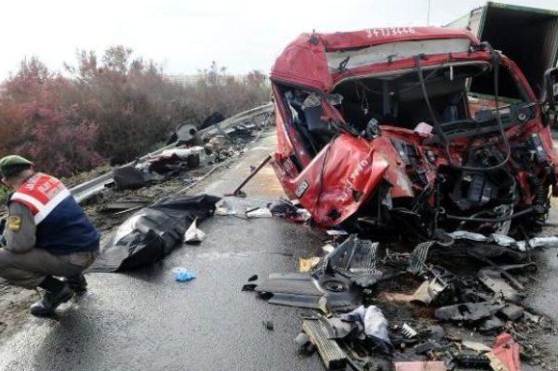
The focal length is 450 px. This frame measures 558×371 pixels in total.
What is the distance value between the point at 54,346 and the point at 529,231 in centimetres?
533

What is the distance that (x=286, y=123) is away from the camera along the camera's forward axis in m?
5.77

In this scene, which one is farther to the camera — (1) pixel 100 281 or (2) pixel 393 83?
(2) pixel 393 83

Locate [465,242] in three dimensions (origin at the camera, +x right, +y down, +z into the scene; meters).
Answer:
(2.08, 0.64, 5.09)

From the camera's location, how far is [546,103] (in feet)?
18.2

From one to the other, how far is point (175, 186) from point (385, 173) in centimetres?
475

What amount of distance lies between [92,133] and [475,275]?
11365mm

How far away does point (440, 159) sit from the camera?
516 cm

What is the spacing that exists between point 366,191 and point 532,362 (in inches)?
79.4

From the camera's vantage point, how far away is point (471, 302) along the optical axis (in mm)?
3866

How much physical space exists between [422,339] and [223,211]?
3793 mm

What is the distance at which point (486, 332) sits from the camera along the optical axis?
3.45 m

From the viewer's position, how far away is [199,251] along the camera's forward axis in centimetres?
510

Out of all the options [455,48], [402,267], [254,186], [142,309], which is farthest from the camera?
[254,186]

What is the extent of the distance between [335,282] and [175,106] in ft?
48.5

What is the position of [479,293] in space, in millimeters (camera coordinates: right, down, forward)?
(1788, 963, 4051)

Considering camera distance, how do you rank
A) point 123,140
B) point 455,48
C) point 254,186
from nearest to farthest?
point 455,48 → point 254,186 → point 123,140

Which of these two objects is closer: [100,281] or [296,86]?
[100,281]

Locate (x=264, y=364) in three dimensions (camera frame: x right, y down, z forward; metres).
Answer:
(-0.10, 1.22, 3.07)

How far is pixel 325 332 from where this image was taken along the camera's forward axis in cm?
328

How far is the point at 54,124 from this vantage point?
12336 mm

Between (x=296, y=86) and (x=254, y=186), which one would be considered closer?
(x=296, y=86)

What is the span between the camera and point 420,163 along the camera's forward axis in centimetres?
489
